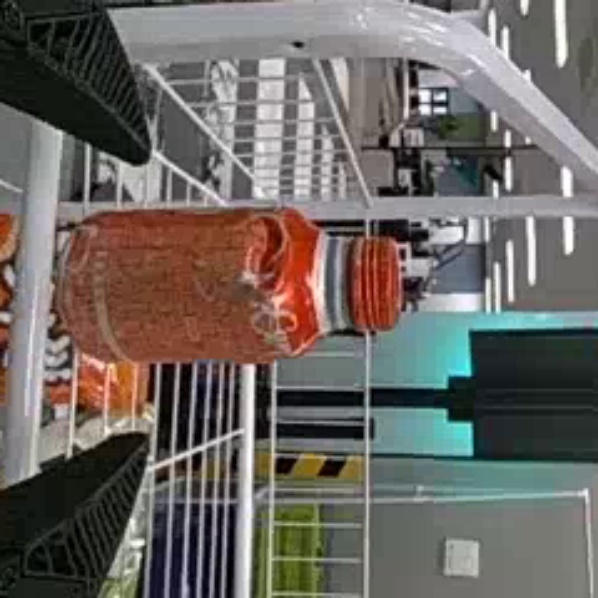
Could you tell me the width of the orange bottle, in metres? Roughly is fine. Answer in a sentence.
From the image, the width of the orange bottle is estimated at 0.06 meters.
Sanity check: how long is the orange bottle really, in metres? Roughly is fine. Answer in a sentence.
The true length of the orange bottle, not its pixel size, is 0.13 meters.
Range to the orange bottle, in metres? Roughly is fine. Answer in a sentence.
The distance between the lens and the orange bottle is 0.20 meters.
